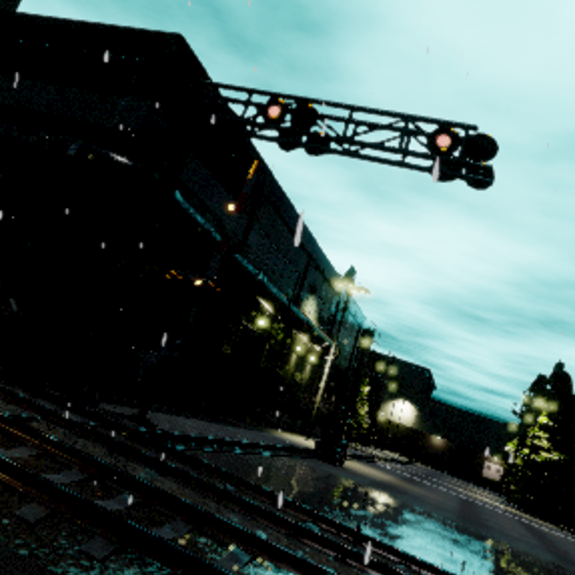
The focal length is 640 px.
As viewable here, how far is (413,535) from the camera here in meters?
18.4

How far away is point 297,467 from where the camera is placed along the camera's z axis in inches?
984

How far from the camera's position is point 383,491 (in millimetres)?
29212

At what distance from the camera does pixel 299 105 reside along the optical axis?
49.5 feet

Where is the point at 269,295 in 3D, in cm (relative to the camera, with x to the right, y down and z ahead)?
(-93, 12, 2994)

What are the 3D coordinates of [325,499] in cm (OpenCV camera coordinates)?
(90, 536, 1878)

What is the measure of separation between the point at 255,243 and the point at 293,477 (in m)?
12.6

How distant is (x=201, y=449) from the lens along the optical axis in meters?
18.6

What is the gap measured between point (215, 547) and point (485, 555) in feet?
46.3

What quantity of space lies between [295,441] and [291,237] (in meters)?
10.6

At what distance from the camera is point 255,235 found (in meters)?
29.7

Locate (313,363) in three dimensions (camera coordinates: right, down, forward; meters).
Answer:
(1.61, 4.84, 47.60)

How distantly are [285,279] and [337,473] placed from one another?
37.0ft

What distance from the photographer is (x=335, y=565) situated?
10283 millimetres

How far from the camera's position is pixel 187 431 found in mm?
19552

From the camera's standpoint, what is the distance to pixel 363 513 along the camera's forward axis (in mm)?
18969
